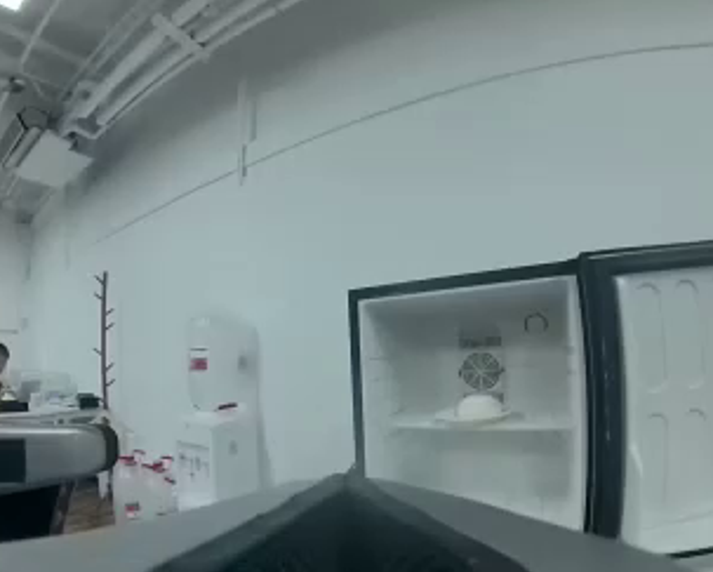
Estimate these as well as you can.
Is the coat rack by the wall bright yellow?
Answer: No, the coat rack is dark reddish-brown.
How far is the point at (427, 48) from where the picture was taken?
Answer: 55.6 inches
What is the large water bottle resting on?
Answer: The large water bottle is on the white water dispenser.
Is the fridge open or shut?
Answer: Open
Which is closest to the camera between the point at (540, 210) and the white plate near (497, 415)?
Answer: The white plate near (497, 415)
